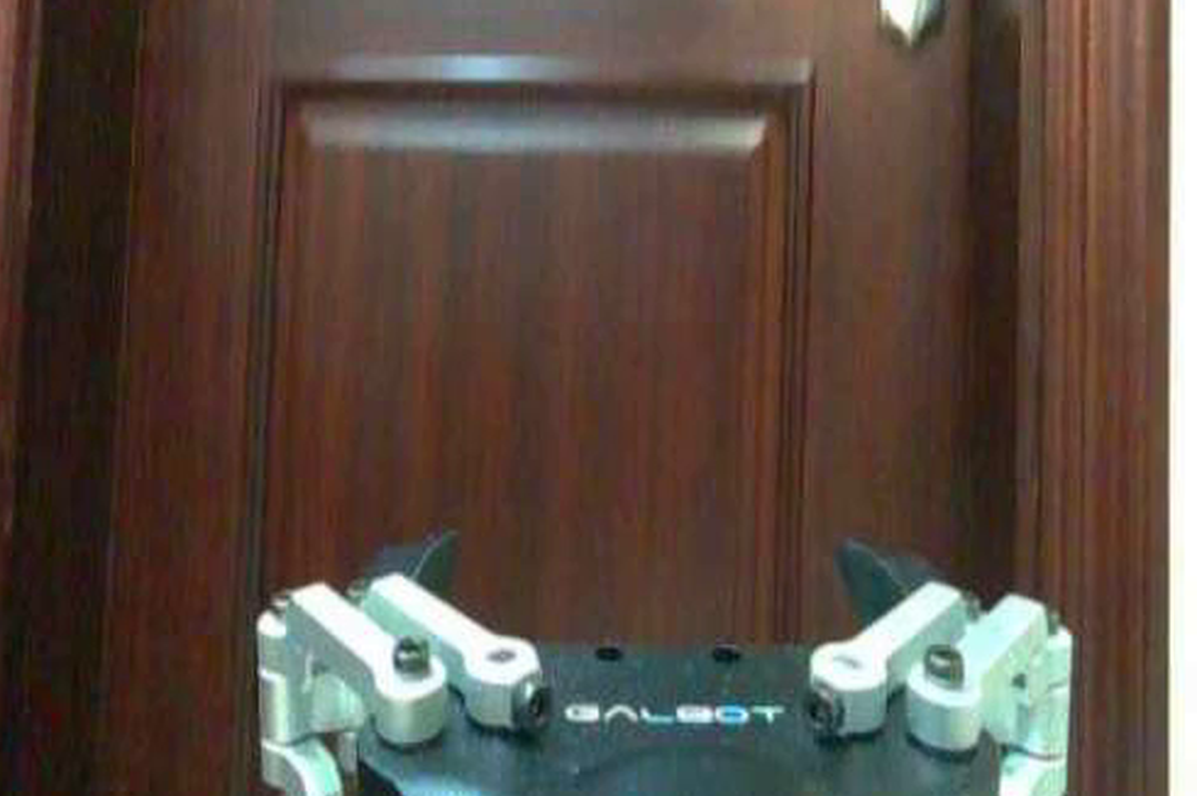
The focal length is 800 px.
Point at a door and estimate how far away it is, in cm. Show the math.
Pixel: (550, 311)
Opposite edges: (128, 280), (963, 280)
Apparent span = 963 - 128 = 835 px
Actual span ≈ 65.9 cm
Distance = focal length * actual span / apparent span = 800 * 65.9 / 835 = 63.1 cm
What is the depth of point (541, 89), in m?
0.623
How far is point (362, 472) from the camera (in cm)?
62.6
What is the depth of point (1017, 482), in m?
0.470
